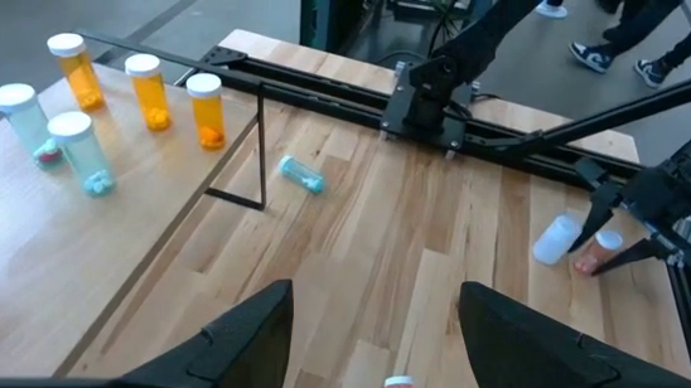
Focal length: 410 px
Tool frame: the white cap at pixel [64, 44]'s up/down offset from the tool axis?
Up 3.4 inches

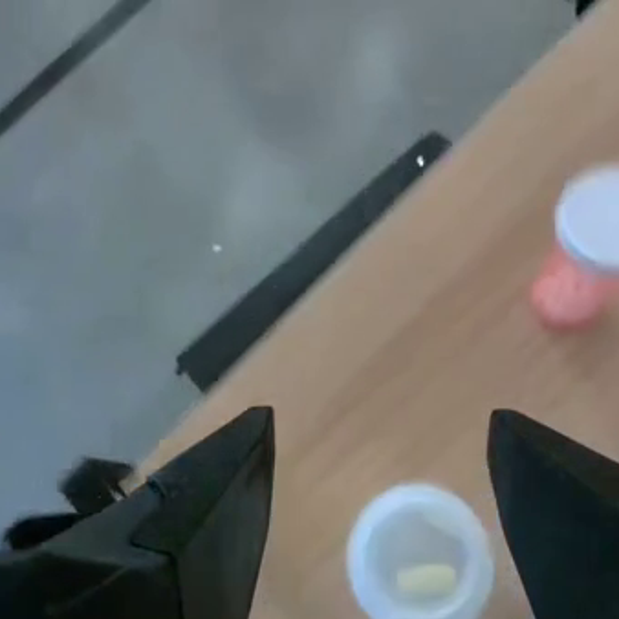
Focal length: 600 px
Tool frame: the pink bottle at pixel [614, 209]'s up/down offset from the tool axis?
Up 1.4 inches

